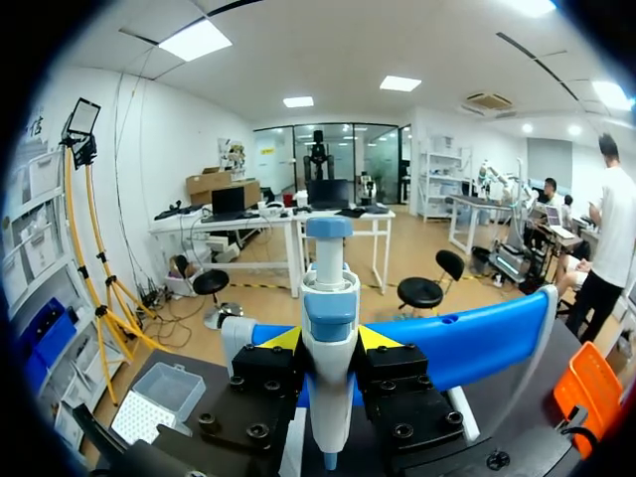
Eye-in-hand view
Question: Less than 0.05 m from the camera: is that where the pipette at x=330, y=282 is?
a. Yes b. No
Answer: b

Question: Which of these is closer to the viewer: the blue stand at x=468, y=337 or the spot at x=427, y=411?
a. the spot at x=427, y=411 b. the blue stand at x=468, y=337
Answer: a

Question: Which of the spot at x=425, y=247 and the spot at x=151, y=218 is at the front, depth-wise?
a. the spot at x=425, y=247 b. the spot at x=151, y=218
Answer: b

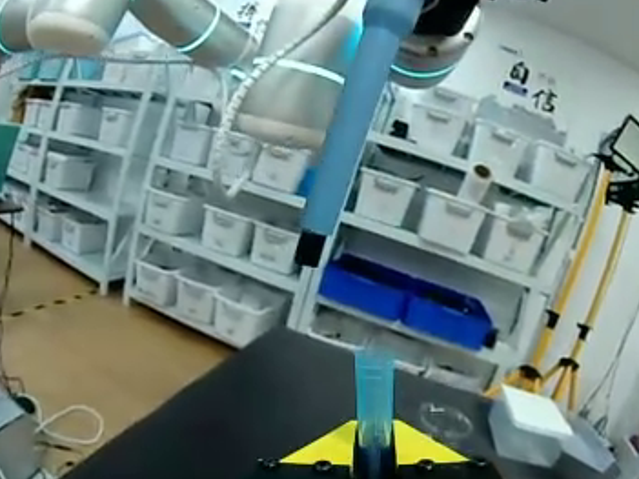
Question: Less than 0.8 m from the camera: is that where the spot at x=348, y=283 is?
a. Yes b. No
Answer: b

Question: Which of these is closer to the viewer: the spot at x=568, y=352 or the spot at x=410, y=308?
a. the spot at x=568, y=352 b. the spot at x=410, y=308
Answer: b

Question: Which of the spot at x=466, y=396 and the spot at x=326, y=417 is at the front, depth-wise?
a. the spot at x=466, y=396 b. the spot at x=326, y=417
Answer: b

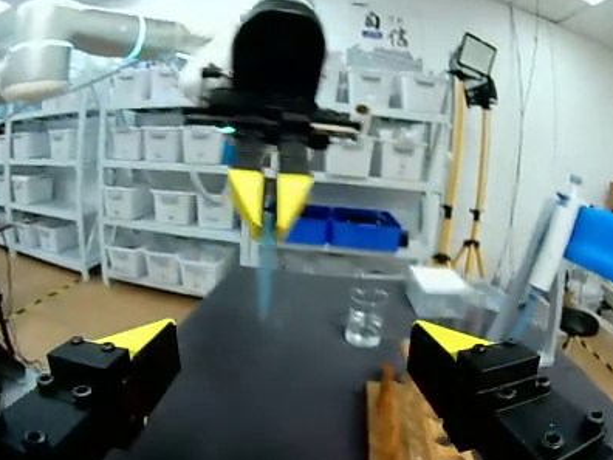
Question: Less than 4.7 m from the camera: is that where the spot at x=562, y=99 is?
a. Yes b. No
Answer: a

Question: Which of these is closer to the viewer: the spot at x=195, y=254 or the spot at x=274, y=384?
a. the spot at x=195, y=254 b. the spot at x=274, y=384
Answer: b

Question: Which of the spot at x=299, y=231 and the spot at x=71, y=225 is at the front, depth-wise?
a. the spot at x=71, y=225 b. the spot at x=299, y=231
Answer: b

